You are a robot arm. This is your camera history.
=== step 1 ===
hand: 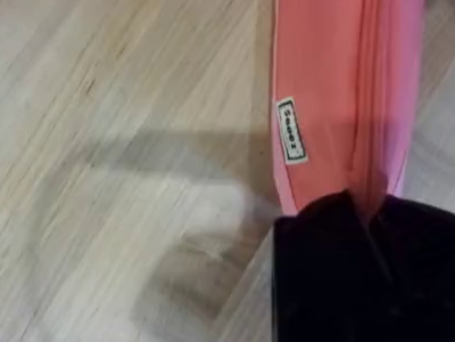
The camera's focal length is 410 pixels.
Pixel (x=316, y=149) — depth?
Roughly 19.9 centimetres.
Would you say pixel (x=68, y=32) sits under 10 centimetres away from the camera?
No.
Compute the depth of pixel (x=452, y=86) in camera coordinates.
Maybe 27.3 centimetres.
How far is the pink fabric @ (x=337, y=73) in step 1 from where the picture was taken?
Estimated at 18.5 centimetres.
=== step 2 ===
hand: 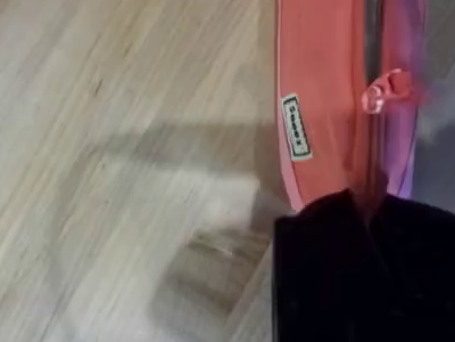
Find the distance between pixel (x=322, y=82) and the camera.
The camera is 19.0 centimetres from pixel (x=322, y=82).
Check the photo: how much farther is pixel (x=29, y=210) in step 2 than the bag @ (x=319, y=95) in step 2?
Just about 8.3 centimetres.
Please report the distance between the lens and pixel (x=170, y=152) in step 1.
The depth is 27.0 centimetres.
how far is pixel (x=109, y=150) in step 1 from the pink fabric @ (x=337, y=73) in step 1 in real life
~15.4 centimetres
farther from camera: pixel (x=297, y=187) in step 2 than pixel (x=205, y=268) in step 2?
No.
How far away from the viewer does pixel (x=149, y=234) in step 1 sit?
The depth is 26.8 centimetres.
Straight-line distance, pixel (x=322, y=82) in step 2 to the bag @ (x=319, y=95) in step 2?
~0.6 centimetres
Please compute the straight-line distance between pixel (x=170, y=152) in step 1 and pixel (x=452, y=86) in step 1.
About 19.7 centimetres.
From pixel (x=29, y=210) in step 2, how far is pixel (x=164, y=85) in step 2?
My estimate is 11.6 centimetres.
